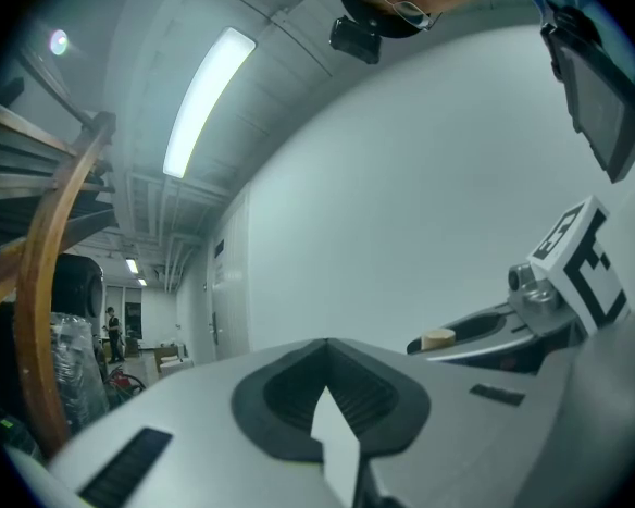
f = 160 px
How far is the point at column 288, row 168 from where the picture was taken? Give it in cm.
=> About 85.5cm.
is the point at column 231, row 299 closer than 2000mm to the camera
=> Yes
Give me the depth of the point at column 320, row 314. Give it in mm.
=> Somewhere near 566mm.
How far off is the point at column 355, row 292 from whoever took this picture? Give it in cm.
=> The depth is 49.5cm.
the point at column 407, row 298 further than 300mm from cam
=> Yes
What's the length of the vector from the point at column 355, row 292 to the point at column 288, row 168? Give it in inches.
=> Around 29.6in, point to point.
